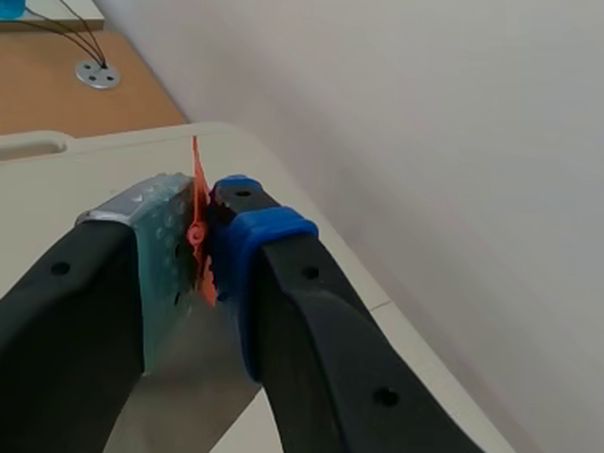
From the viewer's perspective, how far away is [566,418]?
678mm

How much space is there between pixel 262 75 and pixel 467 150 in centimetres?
33.4

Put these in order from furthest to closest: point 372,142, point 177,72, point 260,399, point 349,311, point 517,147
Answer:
point 177,72 → point 372,142 → point 517,147 → point 260,399 → point 349,311

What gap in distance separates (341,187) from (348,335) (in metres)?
0.751

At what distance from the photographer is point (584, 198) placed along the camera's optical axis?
0.607 m

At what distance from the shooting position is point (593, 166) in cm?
59.4

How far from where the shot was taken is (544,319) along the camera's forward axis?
667mm

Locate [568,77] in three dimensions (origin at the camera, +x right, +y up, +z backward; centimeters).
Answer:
(24.8, 14.0, -58.7)

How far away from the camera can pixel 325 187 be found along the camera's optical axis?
33.19 inches

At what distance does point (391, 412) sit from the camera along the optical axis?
0.066 metres

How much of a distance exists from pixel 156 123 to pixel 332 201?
331mm

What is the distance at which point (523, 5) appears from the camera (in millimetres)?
598

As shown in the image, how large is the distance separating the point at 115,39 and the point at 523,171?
0.769m

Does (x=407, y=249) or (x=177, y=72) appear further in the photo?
(x=177, y=72)

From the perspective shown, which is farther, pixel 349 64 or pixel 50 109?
pixel 50 109

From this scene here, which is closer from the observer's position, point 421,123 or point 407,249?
point 421,123

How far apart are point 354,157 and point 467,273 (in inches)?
7.85

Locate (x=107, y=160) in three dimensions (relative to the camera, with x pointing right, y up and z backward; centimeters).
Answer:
(-18.3, 6.2, -57.4)

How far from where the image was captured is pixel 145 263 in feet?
0.349

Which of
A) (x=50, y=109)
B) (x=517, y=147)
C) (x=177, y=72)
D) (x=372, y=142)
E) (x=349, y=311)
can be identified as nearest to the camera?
(x=349, y=311)

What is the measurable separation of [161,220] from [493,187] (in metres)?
0.604

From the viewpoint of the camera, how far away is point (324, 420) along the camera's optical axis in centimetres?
7.0

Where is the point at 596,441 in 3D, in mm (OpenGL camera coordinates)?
(297, -216, -659)
